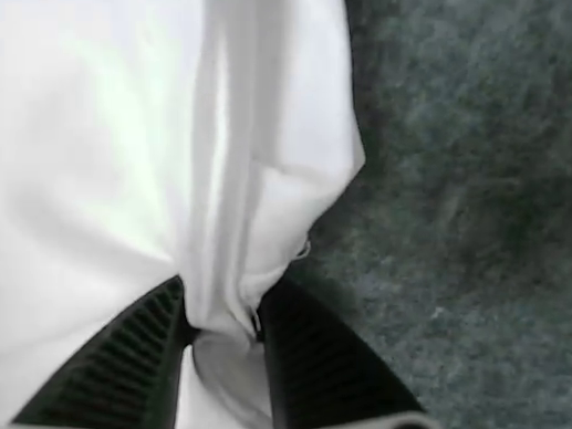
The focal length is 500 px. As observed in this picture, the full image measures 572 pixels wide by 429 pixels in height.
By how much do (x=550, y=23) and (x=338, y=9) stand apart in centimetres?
4.0

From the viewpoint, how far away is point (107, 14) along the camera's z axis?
0.10 meters

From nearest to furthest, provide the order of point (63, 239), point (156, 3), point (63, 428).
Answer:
point (63, 428) < point (156, 3) < point (63, 239)

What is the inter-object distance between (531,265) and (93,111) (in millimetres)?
108

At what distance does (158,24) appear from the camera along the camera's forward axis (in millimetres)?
99

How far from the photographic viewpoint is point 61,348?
0.456 feet

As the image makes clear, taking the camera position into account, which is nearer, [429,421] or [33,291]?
[429,421]

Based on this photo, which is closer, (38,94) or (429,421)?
(429,421)

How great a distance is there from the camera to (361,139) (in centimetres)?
11.1

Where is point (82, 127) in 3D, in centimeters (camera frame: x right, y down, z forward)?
(-4.6, -2.0, 11.2)

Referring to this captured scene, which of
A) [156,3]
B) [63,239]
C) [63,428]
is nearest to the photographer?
[63,428]

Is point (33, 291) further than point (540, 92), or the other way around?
point (33, 291)

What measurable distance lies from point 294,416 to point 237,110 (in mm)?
61

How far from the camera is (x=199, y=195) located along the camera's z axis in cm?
11.5

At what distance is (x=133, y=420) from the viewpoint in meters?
0.08

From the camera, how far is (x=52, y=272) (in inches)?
5.18

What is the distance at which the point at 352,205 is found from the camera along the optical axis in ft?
0.39

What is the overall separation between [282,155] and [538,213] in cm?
6.0

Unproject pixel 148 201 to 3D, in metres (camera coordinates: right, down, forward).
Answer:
(-0.033, -0.003, 0.120)

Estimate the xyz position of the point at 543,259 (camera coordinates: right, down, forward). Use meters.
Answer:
(0.061, 0.011, 0.123)

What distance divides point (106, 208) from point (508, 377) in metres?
0.12

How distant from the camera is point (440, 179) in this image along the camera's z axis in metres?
0.12
